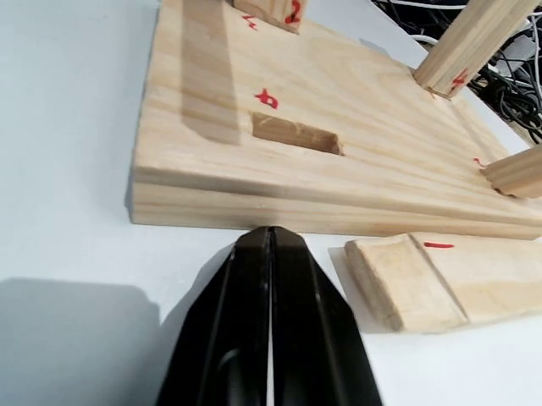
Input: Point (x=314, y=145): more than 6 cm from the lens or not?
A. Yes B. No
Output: A
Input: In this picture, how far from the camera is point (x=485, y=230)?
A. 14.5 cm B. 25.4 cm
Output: A
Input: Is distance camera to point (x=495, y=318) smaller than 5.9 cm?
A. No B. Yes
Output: A
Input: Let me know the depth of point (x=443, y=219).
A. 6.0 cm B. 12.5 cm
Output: B
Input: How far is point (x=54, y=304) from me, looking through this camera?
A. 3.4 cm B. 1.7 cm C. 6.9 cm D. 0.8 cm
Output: C
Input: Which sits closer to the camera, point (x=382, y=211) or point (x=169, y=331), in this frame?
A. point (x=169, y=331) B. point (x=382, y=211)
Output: A
